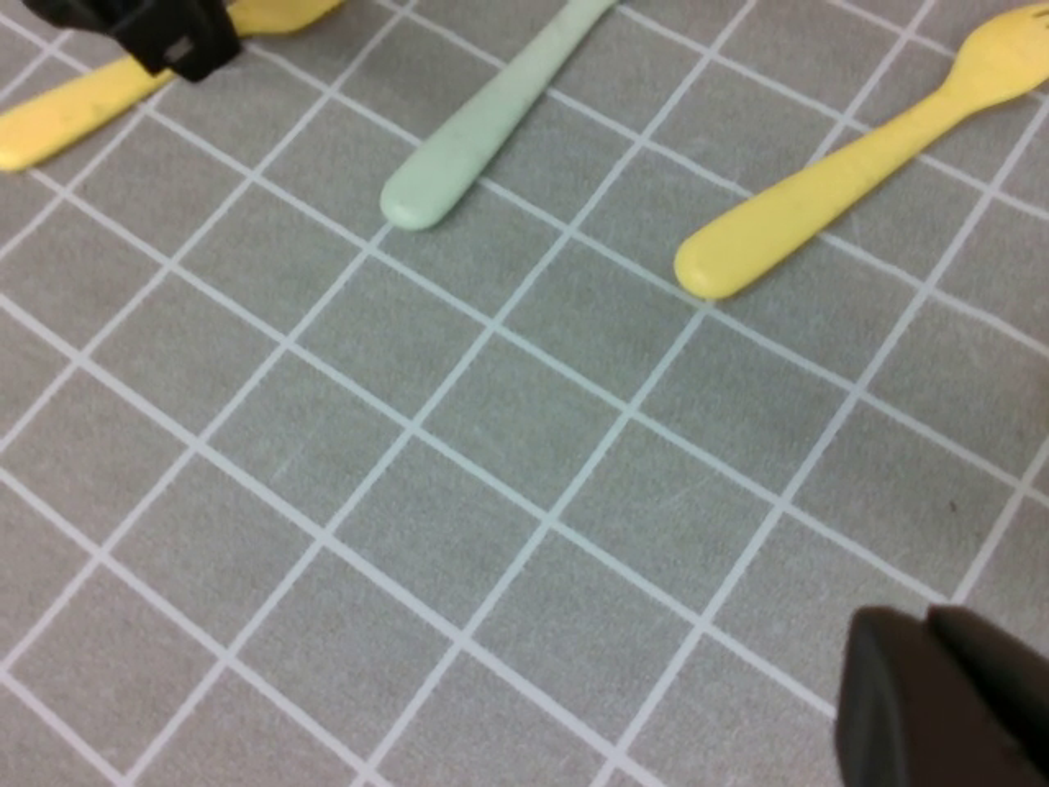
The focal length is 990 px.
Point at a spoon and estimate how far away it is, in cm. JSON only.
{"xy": [438, 172], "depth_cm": 29.5}
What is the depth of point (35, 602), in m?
0.265
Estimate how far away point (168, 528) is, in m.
0.270
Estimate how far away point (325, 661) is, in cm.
25.3
